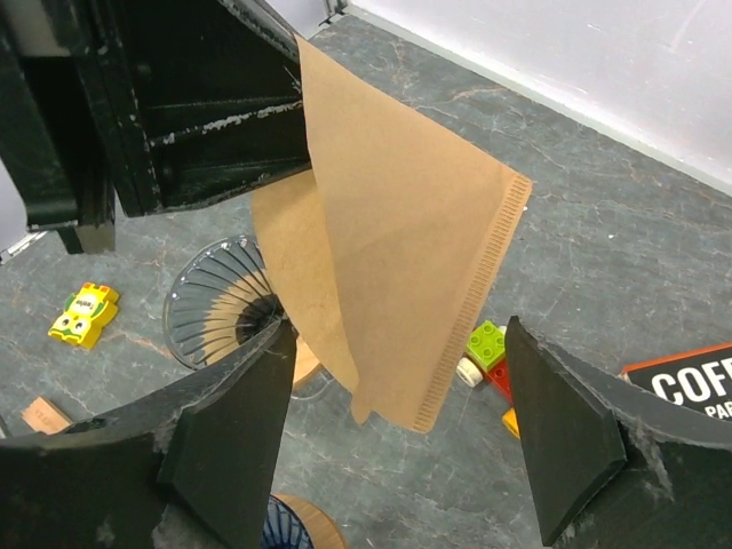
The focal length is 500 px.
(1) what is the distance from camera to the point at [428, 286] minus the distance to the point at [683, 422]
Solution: 10.6cm
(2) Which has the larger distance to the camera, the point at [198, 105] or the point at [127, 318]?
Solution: The point at [127, 318]
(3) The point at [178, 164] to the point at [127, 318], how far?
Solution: 49.6cm
